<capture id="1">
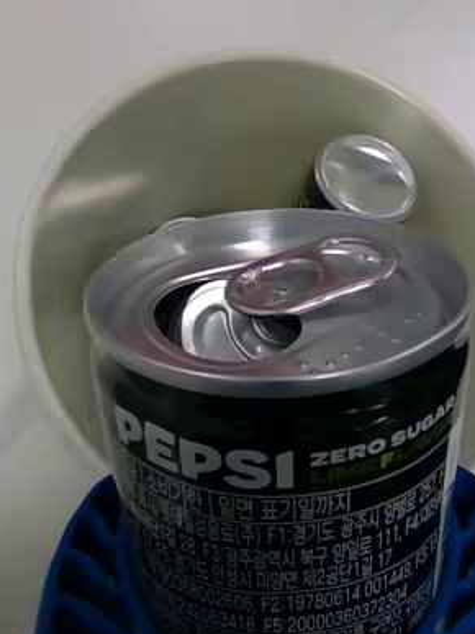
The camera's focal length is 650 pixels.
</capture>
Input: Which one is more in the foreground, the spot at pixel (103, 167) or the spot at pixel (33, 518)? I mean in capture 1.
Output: spot at pixel (103, 167)
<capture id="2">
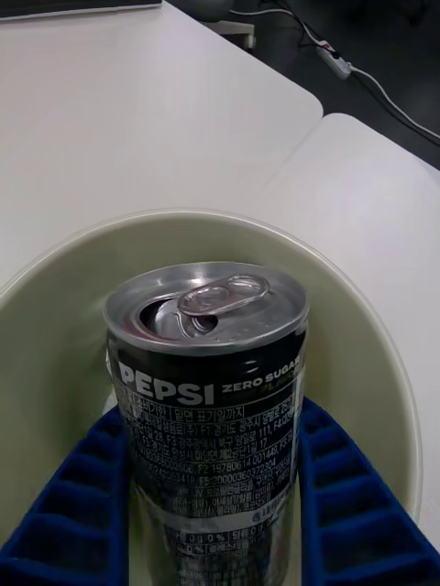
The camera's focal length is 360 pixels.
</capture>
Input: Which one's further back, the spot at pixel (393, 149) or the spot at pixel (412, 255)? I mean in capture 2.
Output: spot at pixel (393, 149)
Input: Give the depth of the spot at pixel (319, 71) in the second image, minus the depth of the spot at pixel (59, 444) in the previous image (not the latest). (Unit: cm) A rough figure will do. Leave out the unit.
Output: 150
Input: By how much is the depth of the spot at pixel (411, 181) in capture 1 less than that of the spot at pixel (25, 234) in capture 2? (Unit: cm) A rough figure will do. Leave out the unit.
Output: 12
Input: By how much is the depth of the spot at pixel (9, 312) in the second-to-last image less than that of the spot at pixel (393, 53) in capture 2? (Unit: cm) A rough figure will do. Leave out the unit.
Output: 156
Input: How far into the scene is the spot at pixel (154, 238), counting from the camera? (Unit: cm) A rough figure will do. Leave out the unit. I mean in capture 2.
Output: 21
